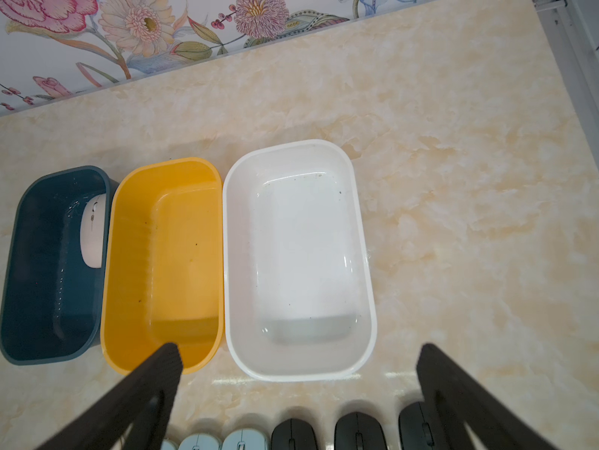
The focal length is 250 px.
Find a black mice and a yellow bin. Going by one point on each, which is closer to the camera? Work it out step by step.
Black mice: at (358, 430), depth ≈ 27.5 cm
Yellow bin: at (165, 280), depth ≈ 37.5 cm
Comparison: 27.5 < 37.5
Closer to the camera: black mice
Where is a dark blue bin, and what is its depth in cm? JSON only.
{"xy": [49, 323], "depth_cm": 38.7}
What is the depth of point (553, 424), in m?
0.26
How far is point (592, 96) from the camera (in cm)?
34.6
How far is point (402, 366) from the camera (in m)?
0.30
